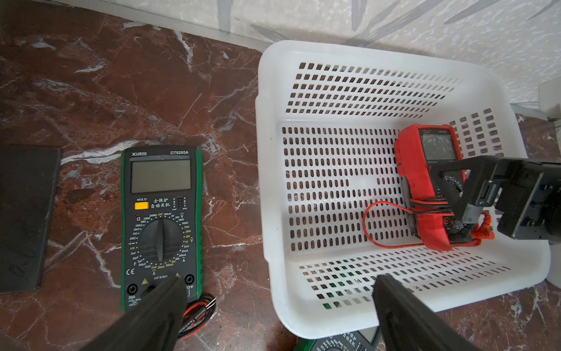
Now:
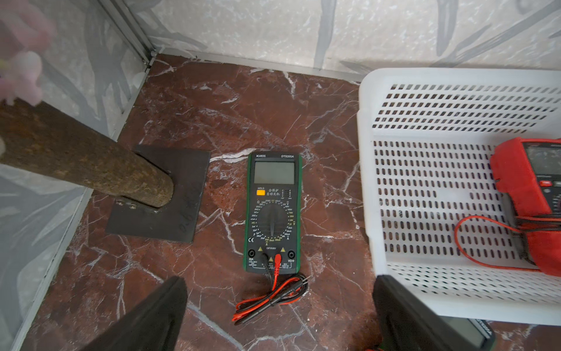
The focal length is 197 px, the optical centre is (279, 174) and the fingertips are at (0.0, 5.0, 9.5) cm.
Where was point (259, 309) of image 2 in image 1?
out of view
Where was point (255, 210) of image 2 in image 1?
[134, 230]
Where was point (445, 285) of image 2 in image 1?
[350, 278]
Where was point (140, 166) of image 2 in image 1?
out of view
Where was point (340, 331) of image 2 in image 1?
[254, 345]
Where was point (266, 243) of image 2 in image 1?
[153, 272]
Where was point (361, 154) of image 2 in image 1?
[259, 147]
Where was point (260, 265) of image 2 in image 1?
[146, 301]
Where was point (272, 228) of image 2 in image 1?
[160, 251]
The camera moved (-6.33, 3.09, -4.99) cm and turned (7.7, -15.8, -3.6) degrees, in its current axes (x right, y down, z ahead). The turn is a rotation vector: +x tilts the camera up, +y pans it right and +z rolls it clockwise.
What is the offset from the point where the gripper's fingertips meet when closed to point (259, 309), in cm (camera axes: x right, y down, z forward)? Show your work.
Same point in image 1: out of view, so can't triangulate
Depth ≈ 25.1 cm
Right of the camera ≈ -2.4 cm
Down from the camera ≈ 16.1 cm
From the fingertips = (right, down, depth) - fingertips = (-2.4, 16.1, 25.1) - (0.0, 5.0, 9.5) = (-2.4, 11.1, 15.6) cm
Between the fingers? no
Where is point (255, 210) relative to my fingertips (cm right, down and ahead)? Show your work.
Same point in image 1: (134, 230)
Lens distortion: small
Without the rotation = (134, 230) rotated by (-7.7, 15.8, 3.6) degrees = (198, 243)
Shift in x = 198 - 255 = -57 px
Pixels from centre = 198 - 279 = -81 px
Depth = (focal length × move right - pixels from centre × move ahead) / shift = (197 × (-6.33) - (-81) × (-4.99)) / (-57) = (-1247.01 - 404.19) / (-57) = -1651.2 / (-57) = 29.0 cm
Right of the camera ≈ -3.4 cm
Down from the camera ≈ 4.9 cm
From the fingertips = (right, down, depth) - fingertips = (-3.4, 4.9, 29.0) - (0.0, 5.0, 9.5) = (-3.4, -0.1, 19.5) cm
Between the fingers? no
